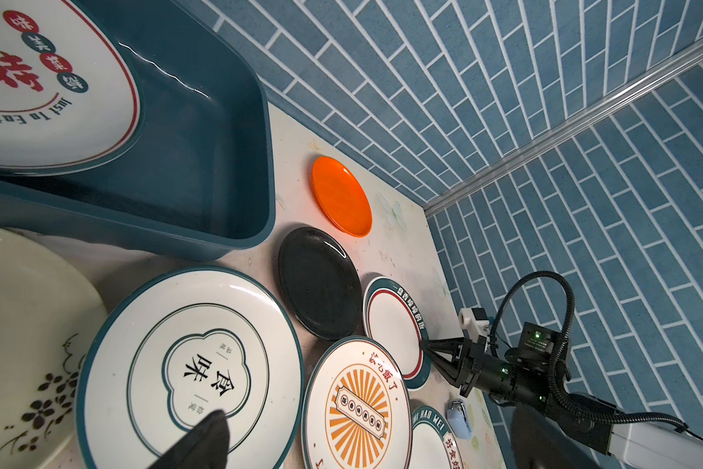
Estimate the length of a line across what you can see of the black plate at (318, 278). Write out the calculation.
Real size ≈ 14.9 cm
Edges: (301, 228), (338, 339)
Apparent size = √((338 - 301)² + (339 - 228)²) = 117 px
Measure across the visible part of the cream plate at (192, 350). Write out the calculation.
Real size ≈ 17.9 cm
Edges: (81, 377), (302, 375)
Apparent size = √((302 - 81)² + (377 - 375)²) = 221 px
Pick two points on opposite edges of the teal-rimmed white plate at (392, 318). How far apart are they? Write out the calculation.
Real size ≈ 18.5 cm
Edges: (367, 286), (430, 370)
Apparent size = √((430 - 367)² + (370 - 286)²) = 105 px
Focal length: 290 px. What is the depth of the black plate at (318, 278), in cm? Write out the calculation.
Distance from the camera = focal length · real size / apparent size = 290 · 14.9 / 117 = 36.9 cm
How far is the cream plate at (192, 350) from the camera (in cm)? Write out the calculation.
Distance from the camera = focal length · real size / apparent size = 290 · 17.9 / 221 = 23.5 cm
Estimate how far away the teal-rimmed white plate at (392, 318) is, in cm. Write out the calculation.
Distance from the camera = focal length · real size / apparent size = 290 · 18.5 / 105 = 51.1 cm
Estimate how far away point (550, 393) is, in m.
0.413
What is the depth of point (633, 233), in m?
0.651
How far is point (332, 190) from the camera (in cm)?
52.1
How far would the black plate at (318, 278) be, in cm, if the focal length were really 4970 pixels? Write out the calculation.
Distance from the camera = focal length · real size / apparent size = 4970 · 14.9 / 117 = 632.9 cm
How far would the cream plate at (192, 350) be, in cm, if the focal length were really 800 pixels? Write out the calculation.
Distance from the camera = focal length · real size / apparent size = 800 · 17.9 / 221 = 64.8 cm
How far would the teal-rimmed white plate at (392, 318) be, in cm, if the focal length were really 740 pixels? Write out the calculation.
Distance from the camera = focal length · real size / apparent size = 740 · 18.5 / 105 = 130.4 cm
